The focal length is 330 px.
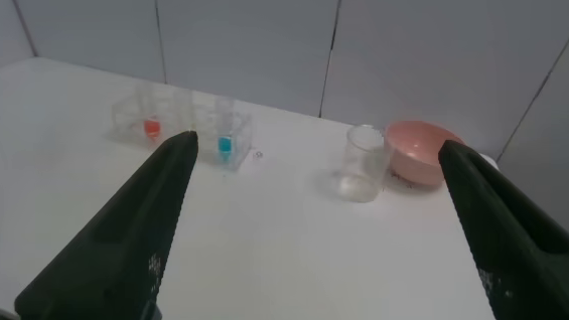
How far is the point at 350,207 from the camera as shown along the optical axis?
529 mm

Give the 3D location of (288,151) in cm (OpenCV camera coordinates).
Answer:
(0.8, -1.7, 64.3)

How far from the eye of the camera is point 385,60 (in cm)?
64.5

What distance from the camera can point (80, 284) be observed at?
65mm

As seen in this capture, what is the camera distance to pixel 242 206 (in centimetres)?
51.6

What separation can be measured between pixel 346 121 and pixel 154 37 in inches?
19.27

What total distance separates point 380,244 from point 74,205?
0.466 metres

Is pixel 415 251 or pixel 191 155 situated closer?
pixel 191 155

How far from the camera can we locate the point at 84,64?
882mm

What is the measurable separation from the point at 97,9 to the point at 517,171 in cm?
102.1

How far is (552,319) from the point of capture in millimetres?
66

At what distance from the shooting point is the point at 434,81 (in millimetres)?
637

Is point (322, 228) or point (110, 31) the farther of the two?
point (110, 31)

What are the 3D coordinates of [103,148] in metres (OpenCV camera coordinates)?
(-0.343, -0.022, 0.622)

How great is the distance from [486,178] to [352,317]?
0.338 metres

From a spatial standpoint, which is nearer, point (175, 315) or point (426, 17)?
point (175, 315)

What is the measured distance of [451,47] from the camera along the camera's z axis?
59.4cm
